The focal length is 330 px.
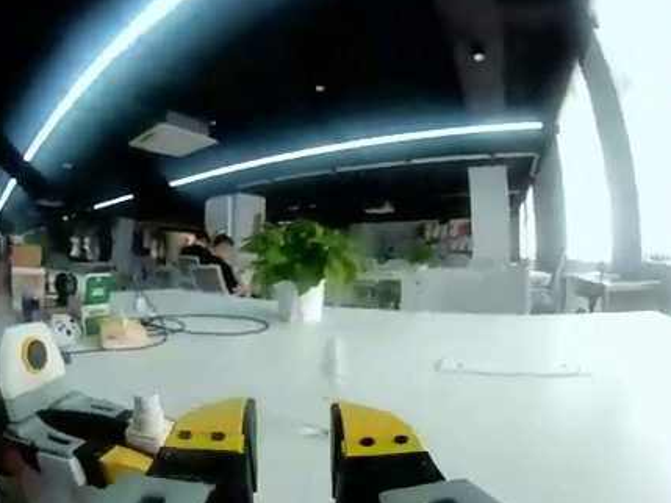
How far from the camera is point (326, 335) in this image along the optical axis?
85.6 centimetres

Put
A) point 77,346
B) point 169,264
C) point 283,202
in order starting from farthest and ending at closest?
point 283,202 > point 169,264 > point 77,346

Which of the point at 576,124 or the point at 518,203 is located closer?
the point at 576,124

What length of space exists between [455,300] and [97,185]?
5.856 metres

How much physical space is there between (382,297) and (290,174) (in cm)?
287.4

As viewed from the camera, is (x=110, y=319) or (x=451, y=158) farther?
(x=451, y=158)

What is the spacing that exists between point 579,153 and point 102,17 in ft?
14.851

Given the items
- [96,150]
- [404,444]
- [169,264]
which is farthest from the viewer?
[169,264]

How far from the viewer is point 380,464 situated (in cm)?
7.0

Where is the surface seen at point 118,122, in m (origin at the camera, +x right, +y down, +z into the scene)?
(-2.684, -1.624, 3.272)

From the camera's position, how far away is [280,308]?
102.9 cm

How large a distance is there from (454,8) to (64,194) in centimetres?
633.8

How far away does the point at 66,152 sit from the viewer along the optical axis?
360.1cm

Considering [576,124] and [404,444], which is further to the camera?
[576,124]

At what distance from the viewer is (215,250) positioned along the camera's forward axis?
331.6 cm

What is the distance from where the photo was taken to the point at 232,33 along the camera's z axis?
2.207 meters

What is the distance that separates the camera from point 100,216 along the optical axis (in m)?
4.743

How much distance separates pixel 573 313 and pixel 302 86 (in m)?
3.197

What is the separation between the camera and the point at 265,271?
93.6 centimetres

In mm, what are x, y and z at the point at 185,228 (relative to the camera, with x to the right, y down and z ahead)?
(-2554, -384, 5261)

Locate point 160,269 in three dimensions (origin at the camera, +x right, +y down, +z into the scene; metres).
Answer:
(-2.874, 0.309, 4.937)

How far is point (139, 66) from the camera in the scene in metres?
2.395

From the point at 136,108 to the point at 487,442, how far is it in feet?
13.572
